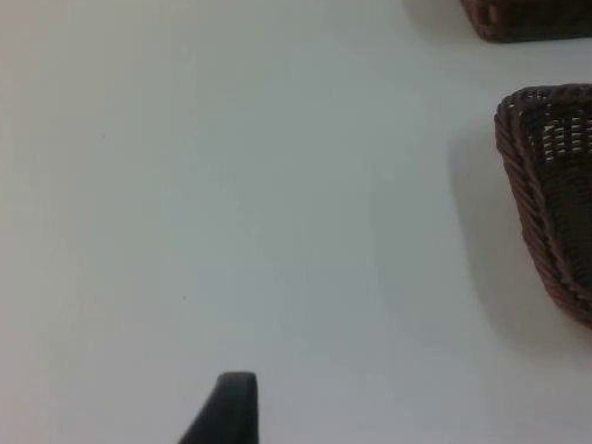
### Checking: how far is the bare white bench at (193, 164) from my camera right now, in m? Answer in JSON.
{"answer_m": 0.548}

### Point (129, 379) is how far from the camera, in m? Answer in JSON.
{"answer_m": 0.434}

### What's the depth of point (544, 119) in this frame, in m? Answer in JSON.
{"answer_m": 0.503}

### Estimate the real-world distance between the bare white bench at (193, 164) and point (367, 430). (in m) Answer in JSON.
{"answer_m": 0.244}

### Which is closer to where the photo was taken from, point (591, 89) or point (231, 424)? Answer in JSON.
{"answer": "point (231, 424)"}

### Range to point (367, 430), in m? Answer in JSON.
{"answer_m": 0.412}

